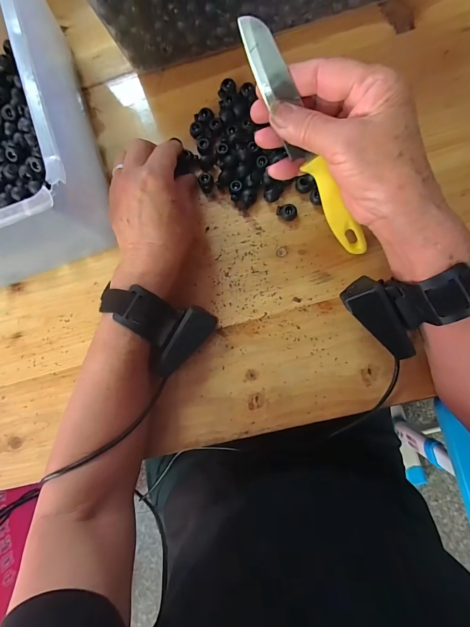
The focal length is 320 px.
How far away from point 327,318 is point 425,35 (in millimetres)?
293

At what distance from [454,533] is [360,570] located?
0.90 meters

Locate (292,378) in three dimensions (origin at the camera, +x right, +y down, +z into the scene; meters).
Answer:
(0.054, 0.062, 0.303)

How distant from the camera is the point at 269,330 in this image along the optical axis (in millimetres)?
309

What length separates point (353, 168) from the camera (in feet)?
0.64

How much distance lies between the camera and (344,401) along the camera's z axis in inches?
11.61

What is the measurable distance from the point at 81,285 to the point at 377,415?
0.39m

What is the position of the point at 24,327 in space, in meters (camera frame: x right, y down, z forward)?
(-0.221, 0.015, 0.337)

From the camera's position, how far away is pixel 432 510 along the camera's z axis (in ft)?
3.09

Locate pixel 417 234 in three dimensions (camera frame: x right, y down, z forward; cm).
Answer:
(11.7, -5.0, 20.4)

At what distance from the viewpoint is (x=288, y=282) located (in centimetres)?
31.0

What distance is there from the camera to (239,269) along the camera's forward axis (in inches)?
12.48

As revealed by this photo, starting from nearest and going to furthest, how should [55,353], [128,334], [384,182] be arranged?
[384,182]
[128,334]
[55,353]

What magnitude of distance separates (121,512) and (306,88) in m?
0.34

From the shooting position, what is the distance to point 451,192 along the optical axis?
30.2 cm

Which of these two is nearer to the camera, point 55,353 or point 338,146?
point 338,146

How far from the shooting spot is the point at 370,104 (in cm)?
18.9

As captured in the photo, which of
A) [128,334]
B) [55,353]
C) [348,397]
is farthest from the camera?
[55,353]

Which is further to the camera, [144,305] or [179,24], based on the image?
[179,24]

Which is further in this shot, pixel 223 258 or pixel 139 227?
pixel 223 258

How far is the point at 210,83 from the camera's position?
1.071ft

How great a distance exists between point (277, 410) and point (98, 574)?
0.18 m

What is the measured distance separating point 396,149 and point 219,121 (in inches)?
7.89
